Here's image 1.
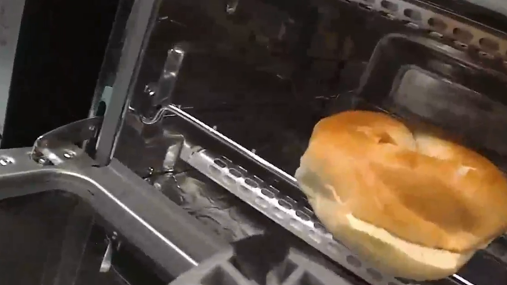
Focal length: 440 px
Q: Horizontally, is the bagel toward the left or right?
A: right
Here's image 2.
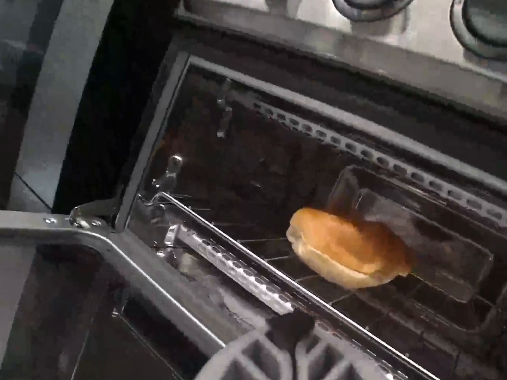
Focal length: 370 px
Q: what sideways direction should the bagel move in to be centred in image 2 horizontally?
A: left
